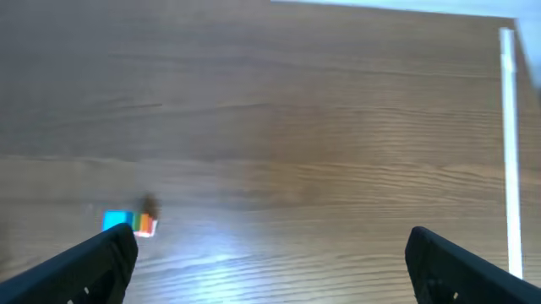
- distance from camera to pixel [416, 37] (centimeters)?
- 63.8 cm
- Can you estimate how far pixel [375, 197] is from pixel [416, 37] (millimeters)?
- 397 mm
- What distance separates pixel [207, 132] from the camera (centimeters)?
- 52.4 cm
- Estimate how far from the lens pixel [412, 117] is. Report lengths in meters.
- 0.577 m
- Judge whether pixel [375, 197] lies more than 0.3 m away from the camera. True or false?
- true
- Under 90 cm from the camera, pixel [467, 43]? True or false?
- true
